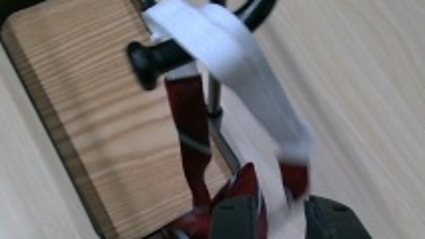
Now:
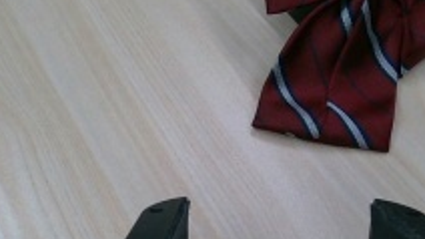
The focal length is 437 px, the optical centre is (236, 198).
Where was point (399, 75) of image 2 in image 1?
out of view
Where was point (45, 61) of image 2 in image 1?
out of view
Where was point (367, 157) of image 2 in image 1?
out of view
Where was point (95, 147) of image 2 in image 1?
out of view
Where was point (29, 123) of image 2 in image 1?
out of view
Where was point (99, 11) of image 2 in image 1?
out of view
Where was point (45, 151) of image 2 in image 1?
out of view
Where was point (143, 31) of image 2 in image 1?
out of view
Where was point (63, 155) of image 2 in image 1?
out of view
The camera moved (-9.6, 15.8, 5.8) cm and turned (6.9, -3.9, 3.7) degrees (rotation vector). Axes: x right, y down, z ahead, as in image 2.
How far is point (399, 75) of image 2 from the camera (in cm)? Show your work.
Match in image 1: out of view, so can't triangulate
Depth ≈ 21.1 cm
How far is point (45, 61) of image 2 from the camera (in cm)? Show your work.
Match in image 1: out of view, so can't triangulate
Depth ≈ 21.1 cm
